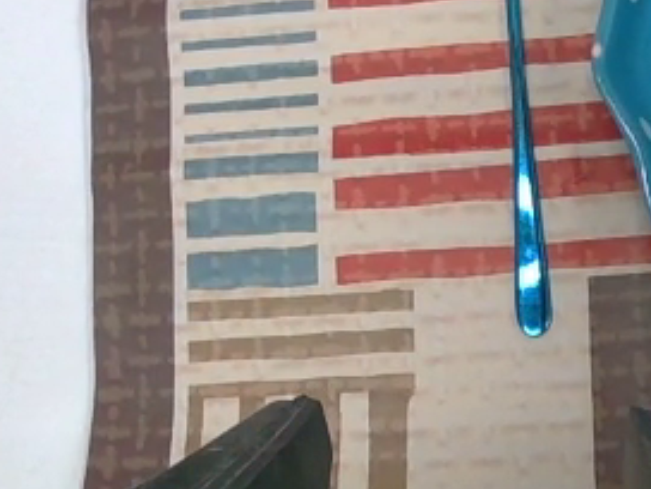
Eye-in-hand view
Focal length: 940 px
So how far away from us is the surface at (104, 423) in this picture (centimeters)? No need to be exact. -> 33 cm
From the camera, how far is the surface at (465, 485) (centimeters)? No need to be exact. -> 30 cm
What's the straight distance from the surface at (539, 236) over to the surface at (578, 382) (centimeters)? No need to be exact. -> 5 cm
depth from camera for the surface at (312, 142)
(in centimeters) No need to be exact. -> 32 cm
